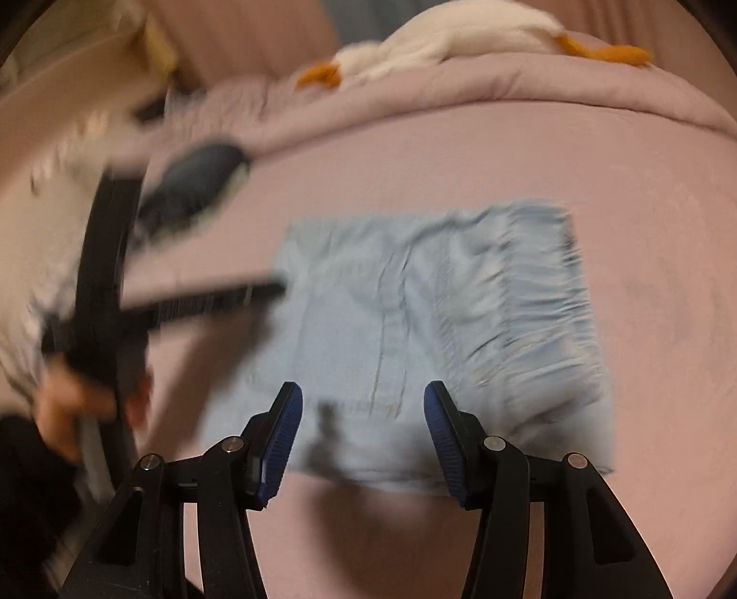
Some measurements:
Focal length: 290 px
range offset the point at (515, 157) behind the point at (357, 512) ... 5.5 inches.
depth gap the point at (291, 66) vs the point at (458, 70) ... 23.9 inches.
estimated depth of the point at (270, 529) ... 5.3 inches.
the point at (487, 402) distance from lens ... 5.5 inches.
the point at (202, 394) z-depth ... 8.7 inches.
